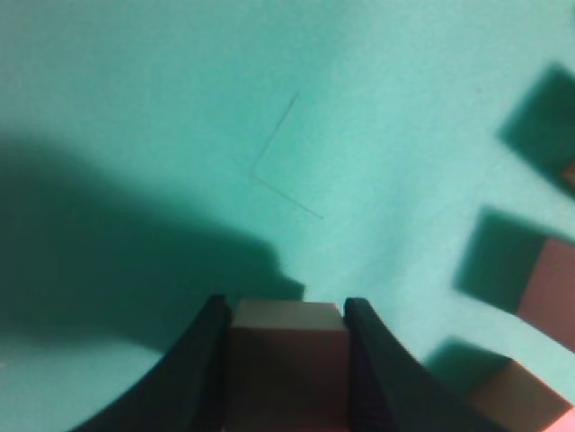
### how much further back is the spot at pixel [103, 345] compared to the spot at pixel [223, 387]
54 mm

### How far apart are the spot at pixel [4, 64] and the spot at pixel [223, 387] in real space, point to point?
113 mm

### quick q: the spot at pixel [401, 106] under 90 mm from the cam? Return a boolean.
false

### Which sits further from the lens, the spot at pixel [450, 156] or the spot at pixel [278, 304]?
the spot at pixel [450, 156]

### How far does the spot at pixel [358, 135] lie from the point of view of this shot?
142 mm

